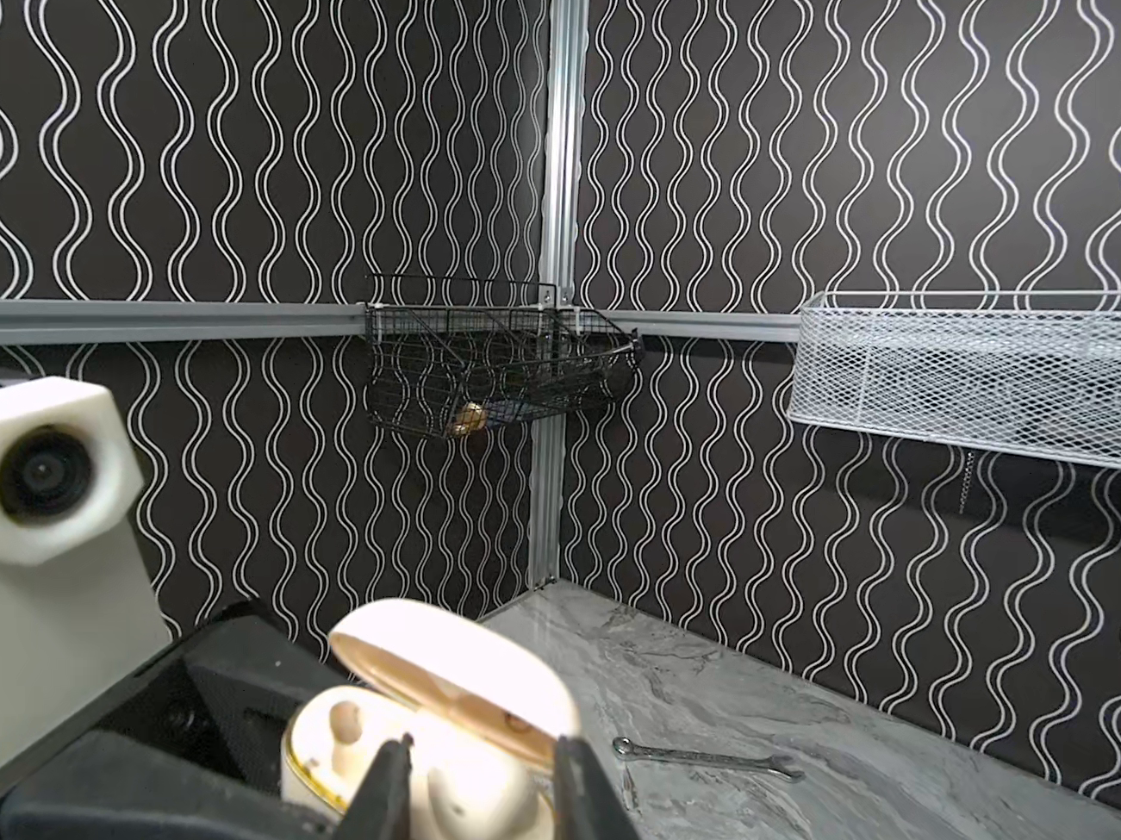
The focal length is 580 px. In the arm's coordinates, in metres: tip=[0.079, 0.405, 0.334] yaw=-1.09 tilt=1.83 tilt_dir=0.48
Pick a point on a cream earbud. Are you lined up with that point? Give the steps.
Cream earbud: at (480, 787)
Where the gripper would land if lowered vertically: (475, 786)
Error right in the image ≈ 0.001 m
Error up in the image ≈ 0.000 m
Image right, in the arm's axes = (cos(yaw), sin(yaw)) = (cos(-1.09), sin(-1.09)) = (0.462, -0.887)
Image up, in the arm's axes = (-sin(yaw), cos(yaw)) = (0.887, 0.462)
Move = error right * image right + error up * image up = 0.001 * (0.462, -0.887) + 0.000 * (0.887, 0.462) = (0.000, -0.001) m
Target = tip + move = (0.079, 0.405) + (0.000, -0.001) = (0.079, 0.404) m
Distance to move = sqrt(0.000^2 + (-0.001)^2) = 0.001 m
Lined up (within 0.02 m)? 0.001 < 0.02, so yes
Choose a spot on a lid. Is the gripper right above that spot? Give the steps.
Lid: at (422, 655)
Where the gripper would land if lowered vertically: (475, 786)
Error right in the image ≈ -0.010 m
Error up in the image ≈ 0.019 m
Image right, in the arm's axes = (cos(yaw), sin(yaw)) = (cos(-1.09), sin(-1.09)) = (0.462, -0.887)
Image up, in the arm's axes = (-sin(yaw), cos(yaw)) = (0.887, 0.462)
Move = error right * image right + error up * image up = -0.010 * (0.462, -0.887) + 0.019 * (0.887, 0.462) = (0.012, 0.018) m
Target = tip + move = (0.079, 0.405) + (0.012, 0.018) = (0.091, 0.423) m
Distance to move = sqrt(0.012^2 + 0.018^2) = 0.022 m
Lined up (within 0.02 m)? 0.022 >= 0.02, so no
